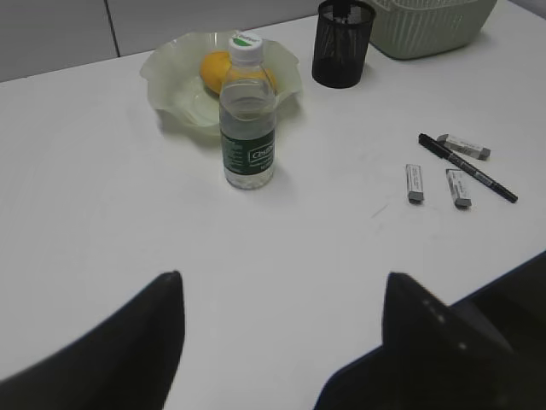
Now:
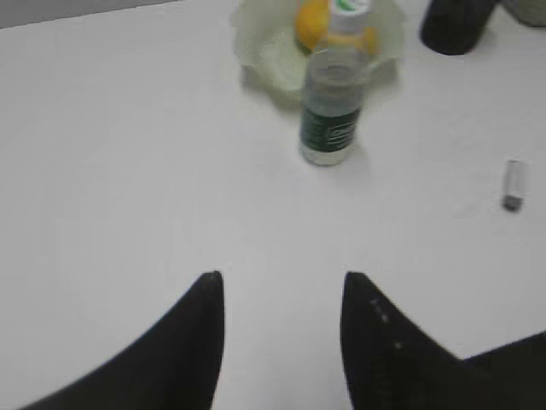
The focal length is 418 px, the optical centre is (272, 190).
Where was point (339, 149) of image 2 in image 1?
[261, 170]
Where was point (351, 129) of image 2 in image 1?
[269, 150]
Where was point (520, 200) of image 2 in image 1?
[419, 193]
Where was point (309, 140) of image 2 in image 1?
[232, 166]
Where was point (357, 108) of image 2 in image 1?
[272, 131]
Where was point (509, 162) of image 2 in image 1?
[407, 166]
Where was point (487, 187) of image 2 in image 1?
[391, 188]
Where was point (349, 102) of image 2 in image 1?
[263, 126]
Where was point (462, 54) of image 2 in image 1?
[351, 86]
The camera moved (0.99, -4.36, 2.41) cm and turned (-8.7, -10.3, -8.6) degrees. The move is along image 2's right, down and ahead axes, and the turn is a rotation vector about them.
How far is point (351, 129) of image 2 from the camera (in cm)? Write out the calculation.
Match in image 1: (269, 150)
Lens distortion: small
Corrected for the turn = (269, 150) rotated by (8.7, 10.3, 8.6) degrees = (357, 89)
Disparity in y = 89 - 129 = -40 px
Pixels from centre = 89 - 190 = -101 px
Depth = (focal length × move down - pixels from centre × move ahead) / disparity = (418 × (-4.36) - (-101) × 2.41) / (-40) = (-1822.48 - (-243.41)) / (-40) = -1579.07 / (-40) = 39.5 cm
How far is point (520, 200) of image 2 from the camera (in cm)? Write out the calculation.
Match in image 1: (419, 193)
Lens distortion: small
Corrected for the turn = (419, 193) rotated by (8.7, 10.3, 8.6) degrees = (514, 157)
Disparity in y = 157 - 200 = -43 px
Pixels from centre = 157 - 190 = -33 px
Depth = (focal length × move down - pixels from centre × move ahead) / disparity = (418 × (-4.36) - (-33) × 2.41) / (-43) = (-1822.48 - (-79.53)) / (-43) = -1742.95 / (-43) = 40.5 cm
